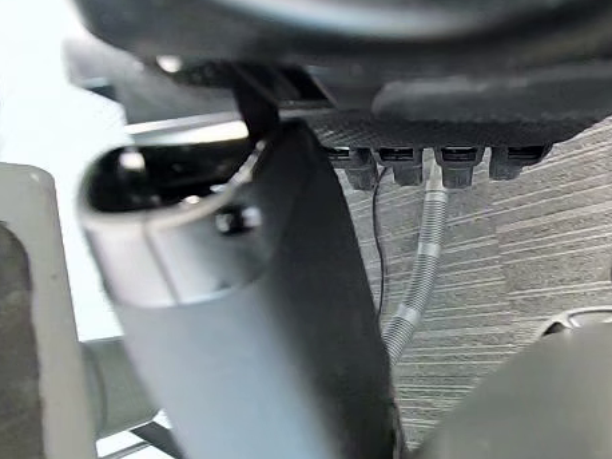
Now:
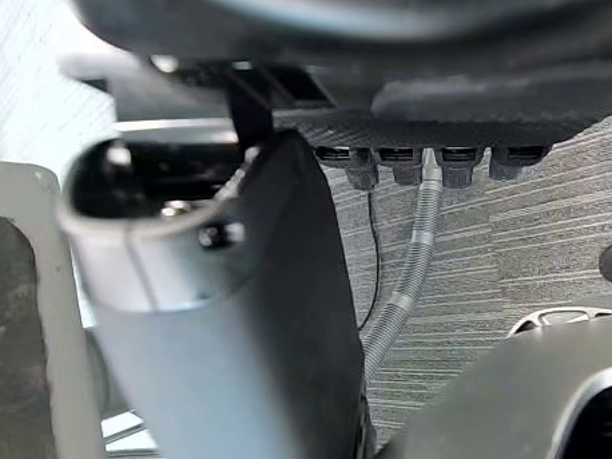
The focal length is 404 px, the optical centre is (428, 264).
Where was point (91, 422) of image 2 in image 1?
[86, 442]
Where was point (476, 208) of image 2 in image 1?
[482, 219]
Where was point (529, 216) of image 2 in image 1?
[537, 227]
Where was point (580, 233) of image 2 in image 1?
[590, 244]
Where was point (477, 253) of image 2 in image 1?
[485, 265]
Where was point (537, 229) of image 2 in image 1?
[546, 240]
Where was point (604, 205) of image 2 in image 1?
out of view
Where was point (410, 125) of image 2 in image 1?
on the gripper
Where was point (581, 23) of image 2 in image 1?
on the gripper
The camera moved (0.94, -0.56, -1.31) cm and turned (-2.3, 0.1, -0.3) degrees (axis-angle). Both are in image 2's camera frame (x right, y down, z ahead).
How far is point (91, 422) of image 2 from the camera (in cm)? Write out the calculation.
Match in image 1: (86, 442)
Lens distortion: small
Corrected for the turn = (86, 442) rotated by (2.3, -0.1, 0.3) degrees = (90, 421)
Shift in x = 90 - 91 = -1 px, too small to triangulate
Estimated depth ≈ 23.1 cm
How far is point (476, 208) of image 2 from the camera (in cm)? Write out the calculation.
Match in image 1: (482, 219)
Lens distortion: small
Corrected for the turn = (482, 219) rotated by (2.3, -0.1, 0.3) degrees = (482, 203)
Shift in x = 482 - 476 = 6 px, too small to triangulate
Estimated depth ≈ 69.9 cm
